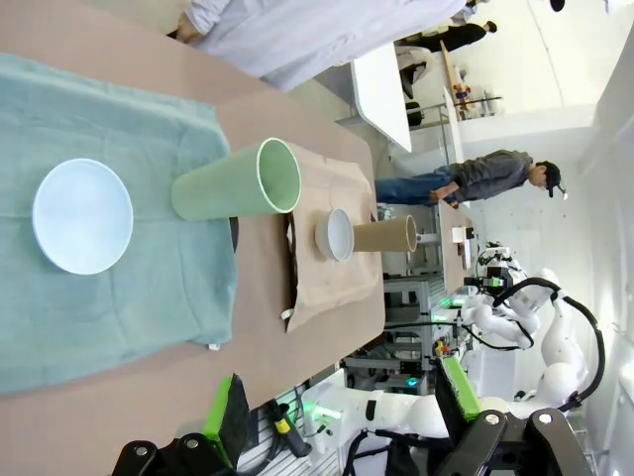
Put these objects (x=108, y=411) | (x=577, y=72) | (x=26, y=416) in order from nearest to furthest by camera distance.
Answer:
(x=26, y=416)
(x=108, y=411)
(x=577, y=72)

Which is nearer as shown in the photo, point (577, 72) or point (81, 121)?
point (81, 121)

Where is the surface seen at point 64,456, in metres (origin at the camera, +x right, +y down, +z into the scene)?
(-0.288, 0.246, 0.294)

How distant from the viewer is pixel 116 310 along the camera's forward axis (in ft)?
1.270

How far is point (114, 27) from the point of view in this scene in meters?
0.393

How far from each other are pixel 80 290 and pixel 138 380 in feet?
0.509

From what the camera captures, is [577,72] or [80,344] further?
[577,72]

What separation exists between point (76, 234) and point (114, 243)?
0.045 m

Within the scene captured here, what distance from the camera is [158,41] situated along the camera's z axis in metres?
0.477

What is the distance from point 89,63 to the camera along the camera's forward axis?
1.193ft

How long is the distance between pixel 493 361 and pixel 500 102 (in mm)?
2921

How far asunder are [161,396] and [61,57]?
0.481m

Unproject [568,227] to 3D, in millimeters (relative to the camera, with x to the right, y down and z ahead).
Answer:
(3019, -211, 3495)

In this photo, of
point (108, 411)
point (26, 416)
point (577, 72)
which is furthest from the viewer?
point (577, 72)

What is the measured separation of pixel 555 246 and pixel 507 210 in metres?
0.738

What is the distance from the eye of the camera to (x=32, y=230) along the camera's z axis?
29.5 centimetres

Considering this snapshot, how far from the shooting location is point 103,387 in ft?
1.217

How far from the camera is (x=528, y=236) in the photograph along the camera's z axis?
3.715 meters

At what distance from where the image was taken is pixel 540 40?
3136 mm

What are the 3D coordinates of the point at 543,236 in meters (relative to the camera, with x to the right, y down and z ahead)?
(2.723, -0.106, 3.638)

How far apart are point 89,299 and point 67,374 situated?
0.298 ft

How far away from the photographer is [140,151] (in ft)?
1.410
